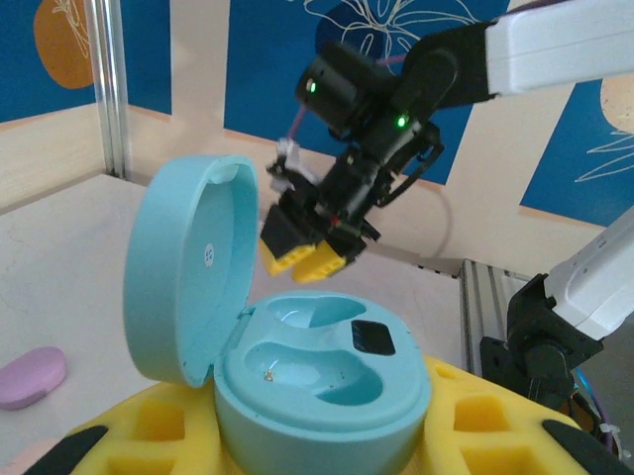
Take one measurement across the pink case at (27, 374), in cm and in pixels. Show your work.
Real size ≈ 4.3 cm
Edge pixels: (18, 358), (41, 397)
Apparent size = √((41 - 18)² + (397 - 358)²) = 45 px
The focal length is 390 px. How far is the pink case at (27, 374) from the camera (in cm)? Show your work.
Distance from the camera = focal length · real size / apparent size = 390 · 4.3 / 45 = 37.3 cm
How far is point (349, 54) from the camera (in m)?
0.339
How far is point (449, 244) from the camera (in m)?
0.713
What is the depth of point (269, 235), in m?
0.374
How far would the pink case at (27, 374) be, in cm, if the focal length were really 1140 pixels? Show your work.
Distance from the camera = focal length · real size / apparent size = 1140 · 4.3 / 45 = 108.9 cm
